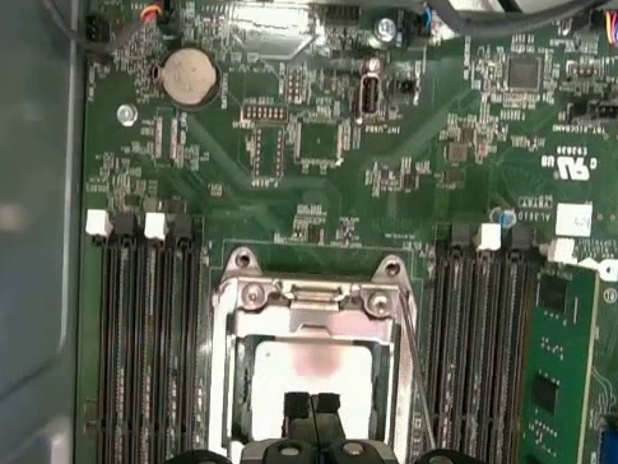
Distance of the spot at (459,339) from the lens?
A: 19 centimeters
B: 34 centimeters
A
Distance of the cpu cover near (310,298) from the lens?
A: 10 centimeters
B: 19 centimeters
B
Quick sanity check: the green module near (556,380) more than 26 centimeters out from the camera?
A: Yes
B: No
B
